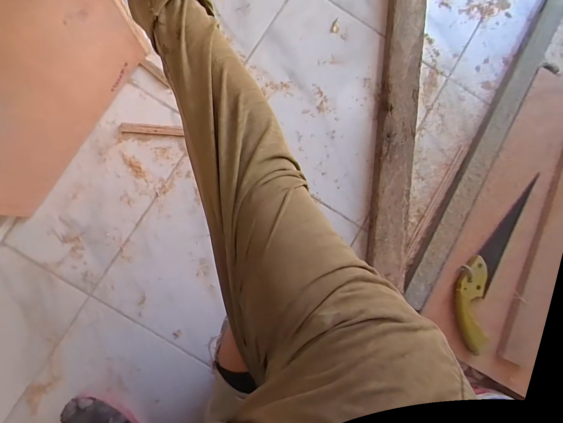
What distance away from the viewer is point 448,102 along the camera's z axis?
0.734 meters

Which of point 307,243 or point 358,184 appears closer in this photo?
point 307,243

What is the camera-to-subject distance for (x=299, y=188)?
0.960 ft

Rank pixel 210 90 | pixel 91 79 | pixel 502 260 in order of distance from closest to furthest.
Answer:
pixel 210 90
pixel 91 79
pixel 502 260

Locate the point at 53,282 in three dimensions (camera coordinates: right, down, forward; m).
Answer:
(-0.451, 0.140, 0.630)

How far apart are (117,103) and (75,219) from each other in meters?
0.253

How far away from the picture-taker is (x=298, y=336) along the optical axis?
22.6cm

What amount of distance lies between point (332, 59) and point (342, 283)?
623mm

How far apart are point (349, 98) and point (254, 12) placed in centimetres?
28.4

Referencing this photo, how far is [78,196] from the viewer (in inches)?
25.50

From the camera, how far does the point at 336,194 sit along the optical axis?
69.8cm

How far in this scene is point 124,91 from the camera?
668mm

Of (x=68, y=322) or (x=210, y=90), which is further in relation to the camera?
(x=68, y=322)

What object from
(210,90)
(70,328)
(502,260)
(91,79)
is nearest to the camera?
(210,90)

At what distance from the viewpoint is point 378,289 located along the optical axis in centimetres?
23.3

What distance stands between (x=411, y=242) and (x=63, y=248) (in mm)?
725

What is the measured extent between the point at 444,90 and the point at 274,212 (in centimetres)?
66.3

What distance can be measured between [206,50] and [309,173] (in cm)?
42.4

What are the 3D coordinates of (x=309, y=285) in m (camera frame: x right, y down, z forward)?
(0.021, 0.054, 0.235)

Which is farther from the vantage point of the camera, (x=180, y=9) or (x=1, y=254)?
(x=1, y=254)

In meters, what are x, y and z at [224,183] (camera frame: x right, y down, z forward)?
(-0.053, -0.026, 0.292)

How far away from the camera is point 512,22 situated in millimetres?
773

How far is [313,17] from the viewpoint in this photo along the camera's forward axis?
0.707 m
